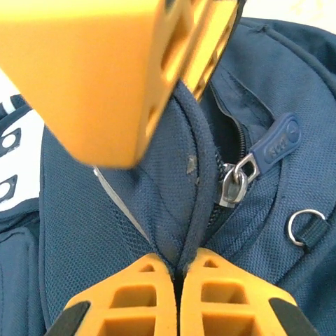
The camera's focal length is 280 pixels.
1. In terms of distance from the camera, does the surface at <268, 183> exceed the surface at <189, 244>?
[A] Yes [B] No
[A] Yes
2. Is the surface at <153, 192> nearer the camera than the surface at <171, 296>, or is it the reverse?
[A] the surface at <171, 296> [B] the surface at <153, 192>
[A] the surface at <171, 296>
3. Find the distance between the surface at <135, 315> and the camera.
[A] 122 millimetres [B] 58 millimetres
[B] 58 millimetres
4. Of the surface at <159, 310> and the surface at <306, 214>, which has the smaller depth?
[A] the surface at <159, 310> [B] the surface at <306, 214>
[A] the surface at <159, 310>
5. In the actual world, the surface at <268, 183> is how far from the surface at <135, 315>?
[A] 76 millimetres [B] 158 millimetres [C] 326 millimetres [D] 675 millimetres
[A] 76 millimetres
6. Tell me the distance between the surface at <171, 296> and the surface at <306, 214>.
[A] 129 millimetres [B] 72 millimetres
[B] 72 millimetres
